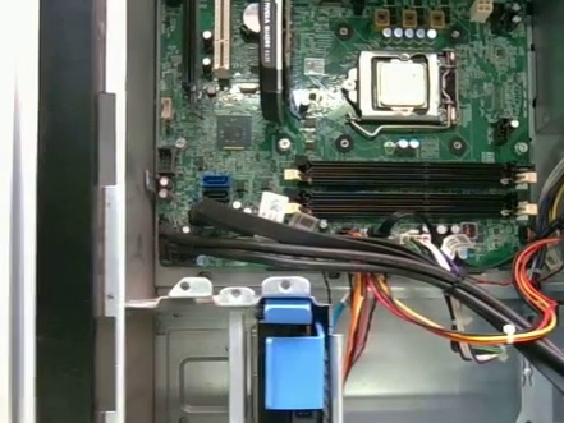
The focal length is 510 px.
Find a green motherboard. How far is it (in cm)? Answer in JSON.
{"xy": [223, 152], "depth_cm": 32.3}
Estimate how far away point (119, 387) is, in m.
0.170
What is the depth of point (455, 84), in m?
0.332
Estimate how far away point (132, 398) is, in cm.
27.4
